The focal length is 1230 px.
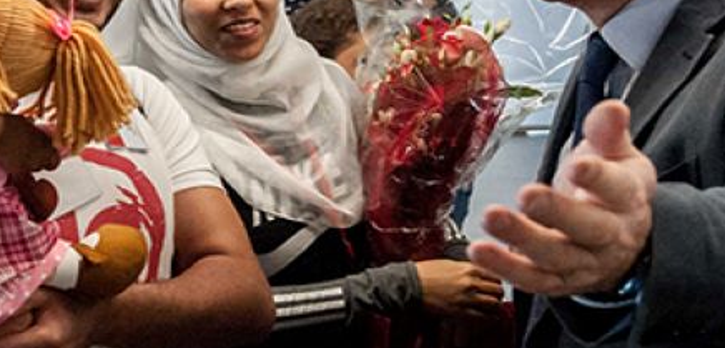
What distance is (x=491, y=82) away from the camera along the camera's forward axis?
2.24 m

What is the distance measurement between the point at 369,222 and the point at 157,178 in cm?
73

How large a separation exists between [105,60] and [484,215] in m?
0.51

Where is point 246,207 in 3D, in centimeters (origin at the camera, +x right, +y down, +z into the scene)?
(-21, 6, 219)

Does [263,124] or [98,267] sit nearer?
[98,267]

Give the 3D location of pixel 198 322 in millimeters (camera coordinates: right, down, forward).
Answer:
(-203, 184, 1524)

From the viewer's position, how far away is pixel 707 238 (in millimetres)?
1107

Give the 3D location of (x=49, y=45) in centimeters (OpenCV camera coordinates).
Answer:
(-34, -14, 131)

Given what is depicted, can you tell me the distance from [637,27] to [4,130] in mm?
856

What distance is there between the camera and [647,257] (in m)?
1.10

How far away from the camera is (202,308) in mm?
1531

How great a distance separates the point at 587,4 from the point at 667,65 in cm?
18

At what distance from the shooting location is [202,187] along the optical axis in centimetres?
170

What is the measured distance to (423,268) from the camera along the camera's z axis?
214cm

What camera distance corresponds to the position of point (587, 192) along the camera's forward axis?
1055 millimetres

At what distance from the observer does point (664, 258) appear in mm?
1094

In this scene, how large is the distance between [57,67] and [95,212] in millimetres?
279

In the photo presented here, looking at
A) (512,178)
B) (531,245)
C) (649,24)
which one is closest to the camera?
(531,245)

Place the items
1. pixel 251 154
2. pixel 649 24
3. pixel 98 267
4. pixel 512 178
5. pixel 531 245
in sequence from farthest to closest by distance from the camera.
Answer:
pixel 512 178 > pixel 251 154 > pixel 649 24 > pixel 98 267 > pixel 531 245

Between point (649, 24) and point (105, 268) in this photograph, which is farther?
point (649, 24)

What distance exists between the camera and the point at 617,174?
1.06 m

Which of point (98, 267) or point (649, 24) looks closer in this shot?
point (98, 267)

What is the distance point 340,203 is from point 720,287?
1.21 meters
